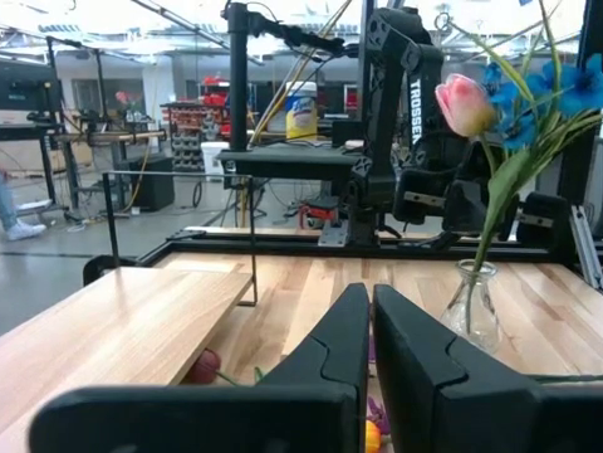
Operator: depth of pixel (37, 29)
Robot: About 4.36m
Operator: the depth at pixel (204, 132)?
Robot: About 4.62m
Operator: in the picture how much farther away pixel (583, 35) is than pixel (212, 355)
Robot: About 0.17m
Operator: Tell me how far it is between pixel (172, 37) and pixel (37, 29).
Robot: About 1.32m
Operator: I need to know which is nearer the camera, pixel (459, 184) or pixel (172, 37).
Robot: Pixel (459, 184)
